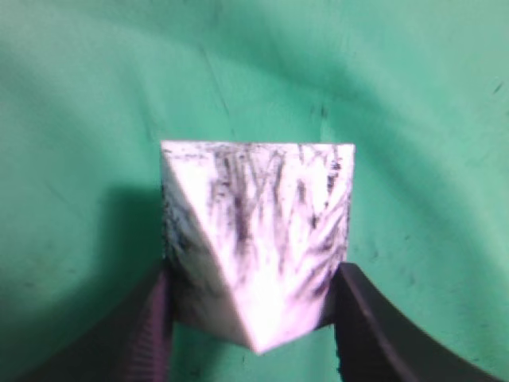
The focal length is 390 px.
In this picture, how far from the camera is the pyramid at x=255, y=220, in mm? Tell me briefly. From the lens, the pyramid at x=255, y=220 is about 100 mm away.
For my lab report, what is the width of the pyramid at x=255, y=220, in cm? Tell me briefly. A grasp on the pyramid at x=255, y=220 requires a jaw opening of about 5.4 cm.
